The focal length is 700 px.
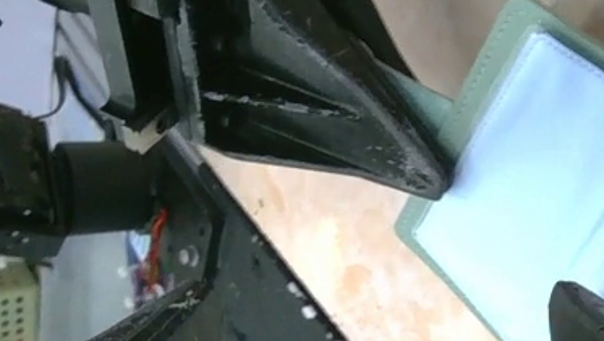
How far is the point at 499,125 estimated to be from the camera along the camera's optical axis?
0.650 ft

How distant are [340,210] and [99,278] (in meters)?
0.395

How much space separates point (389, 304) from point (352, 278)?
2.8 cm

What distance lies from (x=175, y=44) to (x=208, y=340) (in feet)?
0.329

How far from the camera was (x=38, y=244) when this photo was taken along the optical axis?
44.7 centimetres

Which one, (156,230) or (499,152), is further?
(156,230)

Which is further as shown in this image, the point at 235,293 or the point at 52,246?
the point at 52,246

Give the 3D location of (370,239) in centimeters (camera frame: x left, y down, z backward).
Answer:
(-3.0, 3.0, -30.5)

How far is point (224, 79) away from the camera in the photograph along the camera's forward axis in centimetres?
22.0

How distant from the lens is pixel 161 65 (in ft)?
0.727

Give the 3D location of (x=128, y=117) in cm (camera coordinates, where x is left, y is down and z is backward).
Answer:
(5.1, -1.6, -22.2)

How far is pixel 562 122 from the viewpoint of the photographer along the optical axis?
183 millimetres

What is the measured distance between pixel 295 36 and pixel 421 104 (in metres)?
0.045

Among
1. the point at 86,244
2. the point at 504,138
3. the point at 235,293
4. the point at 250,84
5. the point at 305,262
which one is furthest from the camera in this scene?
the point at 86,244

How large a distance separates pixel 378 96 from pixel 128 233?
0.410 meters

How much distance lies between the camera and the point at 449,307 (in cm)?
26.2

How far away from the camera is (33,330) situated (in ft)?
2.916

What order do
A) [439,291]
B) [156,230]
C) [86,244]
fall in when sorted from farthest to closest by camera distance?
[86,244] → [156,230] → [439,291]

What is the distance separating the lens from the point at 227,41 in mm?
214

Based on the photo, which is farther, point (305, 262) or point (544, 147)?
point (305, 262)

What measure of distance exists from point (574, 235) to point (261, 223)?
22.6cm

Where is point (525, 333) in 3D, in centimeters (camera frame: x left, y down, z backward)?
(-7.0, 5.1, -21.1)

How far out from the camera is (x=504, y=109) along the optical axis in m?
0.195
